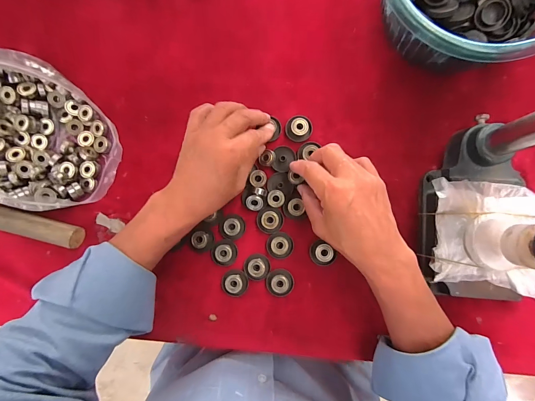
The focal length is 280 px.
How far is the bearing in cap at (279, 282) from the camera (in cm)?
34.1
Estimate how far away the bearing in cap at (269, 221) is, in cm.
34.6
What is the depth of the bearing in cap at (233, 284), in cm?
34.5
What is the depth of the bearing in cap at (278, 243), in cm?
34.4
